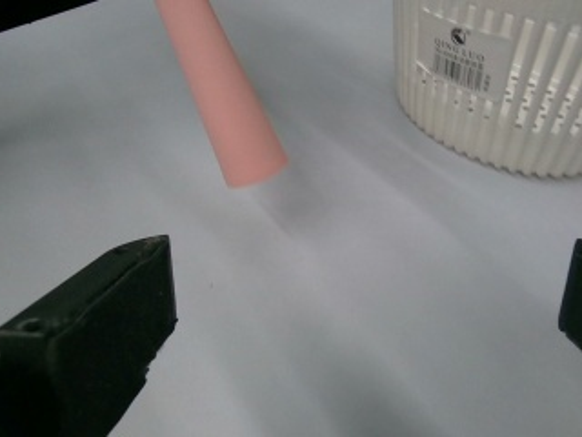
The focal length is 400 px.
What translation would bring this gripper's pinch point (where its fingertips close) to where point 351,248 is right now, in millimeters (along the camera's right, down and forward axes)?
(11, 8, 80)

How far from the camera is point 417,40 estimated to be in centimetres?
19.4

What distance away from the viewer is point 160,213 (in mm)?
230

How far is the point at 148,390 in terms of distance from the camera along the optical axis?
16.6 centimetres

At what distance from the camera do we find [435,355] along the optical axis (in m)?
0.152

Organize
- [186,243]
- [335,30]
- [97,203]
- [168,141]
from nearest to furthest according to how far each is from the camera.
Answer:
1. [186,243]
2. [97,203]
3. [168,141]
4. [335,30]

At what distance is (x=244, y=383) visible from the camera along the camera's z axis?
16.0cm

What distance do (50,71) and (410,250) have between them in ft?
1.153

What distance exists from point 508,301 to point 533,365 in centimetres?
2.7

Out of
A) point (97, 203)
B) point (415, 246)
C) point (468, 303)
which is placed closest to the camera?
point (468, 303)

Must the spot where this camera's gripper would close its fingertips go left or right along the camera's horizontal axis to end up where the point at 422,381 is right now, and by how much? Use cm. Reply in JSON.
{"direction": "right", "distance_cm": 3.1}

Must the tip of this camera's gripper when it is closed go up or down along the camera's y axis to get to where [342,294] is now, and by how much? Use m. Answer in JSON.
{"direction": "down", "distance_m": 0.028}

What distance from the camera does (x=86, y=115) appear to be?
30.9 cm

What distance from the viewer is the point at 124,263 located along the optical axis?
0.078 meters

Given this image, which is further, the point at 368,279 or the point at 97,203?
the point at 97,203

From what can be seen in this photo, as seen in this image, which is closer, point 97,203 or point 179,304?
point 179,304

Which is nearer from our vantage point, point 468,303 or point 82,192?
point 468,303

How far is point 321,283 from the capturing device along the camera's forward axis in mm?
183

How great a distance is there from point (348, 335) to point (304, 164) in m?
0.108

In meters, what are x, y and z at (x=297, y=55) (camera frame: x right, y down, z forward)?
(0.006, -0.130, 0.316)

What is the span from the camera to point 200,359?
0.559 feet

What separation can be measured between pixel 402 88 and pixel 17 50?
0.378 meters

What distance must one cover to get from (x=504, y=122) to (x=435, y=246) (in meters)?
0.067

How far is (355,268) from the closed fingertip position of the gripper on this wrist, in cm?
7.5

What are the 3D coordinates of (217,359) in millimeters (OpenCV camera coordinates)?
(-30, 59, 169)

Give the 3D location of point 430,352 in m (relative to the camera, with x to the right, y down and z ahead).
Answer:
(0.056, 0.053, 0.153)

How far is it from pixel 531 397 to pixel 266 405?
99 millimetres
